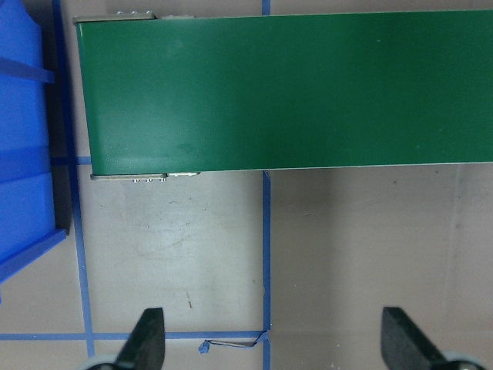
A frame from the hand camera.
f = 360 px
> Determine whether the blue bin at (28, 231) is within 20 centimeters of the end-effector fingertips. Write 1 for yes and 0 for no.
0
